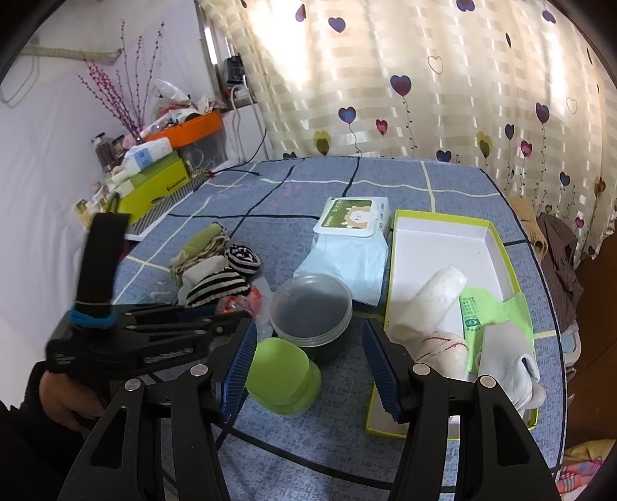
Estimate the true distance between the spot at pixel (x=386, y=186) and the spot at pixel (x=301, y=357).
I get 39.0 cm.

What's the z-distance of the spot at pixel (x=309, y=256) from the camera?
The spot at pixel (x=309, y=256) sits about 24.2 cm away.

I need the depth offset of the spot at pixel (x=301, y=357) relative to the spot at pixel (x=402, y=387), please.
9.0 cm, approximately.

